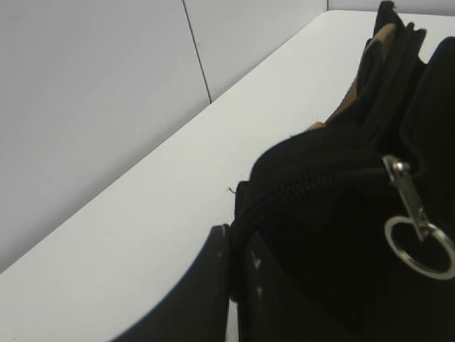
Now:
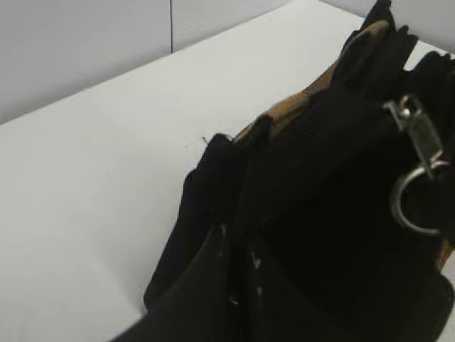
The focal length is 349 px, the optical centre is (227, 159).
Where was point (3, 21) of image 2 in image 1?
[63, 120]
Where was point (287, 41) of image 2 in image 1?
[318, 57]
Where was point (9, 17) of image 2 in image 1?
[67, 115]
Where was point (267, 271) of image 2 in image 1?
on the gripper
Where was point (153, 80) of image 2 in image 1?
[199, 133]
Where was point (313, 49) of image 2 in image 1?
[346, 57]
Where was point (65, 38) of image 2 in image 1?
[116, 118]
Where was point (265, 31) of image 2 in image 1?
[294, 55]
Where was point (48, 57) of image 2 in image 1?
[106, 139]
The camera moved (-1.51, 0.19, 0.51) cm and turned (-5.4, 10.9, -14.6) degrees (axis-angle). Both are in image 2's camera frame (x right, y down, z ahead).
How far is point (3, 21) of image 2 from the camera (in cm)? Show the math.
In image 1: (63, 120)
Lens distortion: small
Corrected for the turn = (63, 120) rotated by (5.4, -10.9, 14.6) degrees = (-9, 25)
Shift in x = -9 − 3 = -12 px
Pixels from centre = -9 − 227 = -236 px
Depth = (focal length × move right − pixels from centre × move ahead) / shift = (349 × (-1.51) − (-236) × 0.51) / (-12) = (-526.99 − (-120.36)) / (-12) = -406.63 / (-12) = 33.9 cm
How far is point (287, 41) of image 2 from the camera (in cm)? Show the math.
In image 1: (318, 57)
Lens distortion: small
Corrected for the turn = (318, 57) rotated by (5.4, -10.9, 14.6) degrees = (278, 43)
Shift in x = 278 − 287 = -9 px, too small to triangulate
Depth ≈ 58.3 cm
